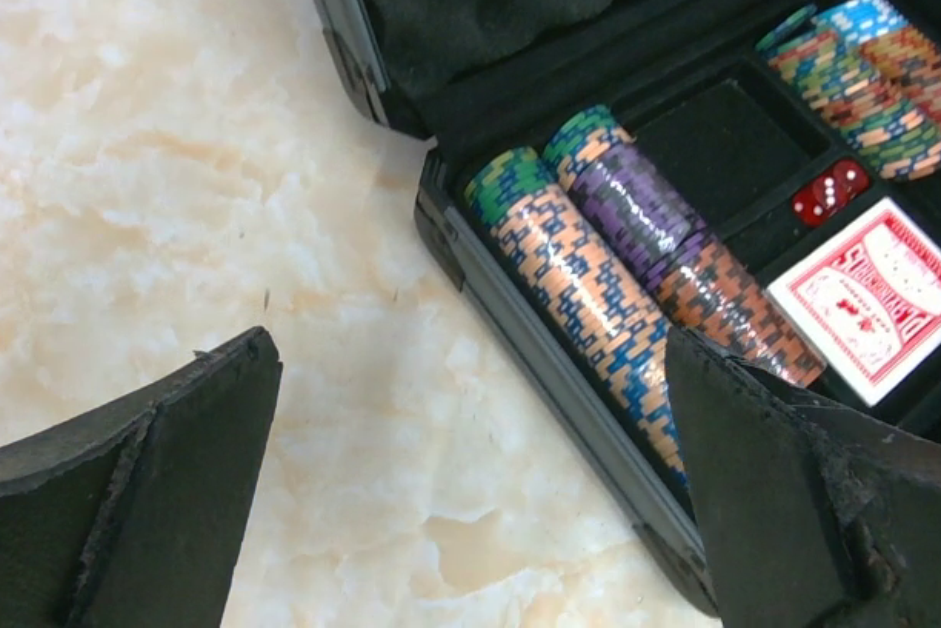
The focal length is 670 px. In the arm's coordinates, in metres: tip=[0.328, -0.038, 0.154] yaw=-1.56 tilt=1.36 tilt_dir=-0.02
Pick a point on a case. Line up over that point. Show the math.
Case: at (525, 5)
Spot straight below the gripper: (424, 464)
Error right in the image ~ 0.032 m
Error up in the image ~ 0.185 m
Image right, in the arm's axes = (cos(yaw), sin(yaw)) = (cos(-1.56), sin(-1.56)) = (0.011, -1.000)
Image up, in the arm's axes = (-sin(yaw), cos(yaw)) = (1.000, 0.011)
Move = error right * image right + error up * image up = 0.032 * (0.011, -1.000) + 0.185 * (1.000, 0.011) = (0.185, -0.030) m
Goal = tip + move = (0.328, -0.038) + (0.185, -0.030) = (0.513, -0.068) m
Length of the move = sqrt(0.185**2 + (-0.030)**2) = 0.187 m
Lined up already (within 0.02 m)? 0.187 >= 0.02, so no
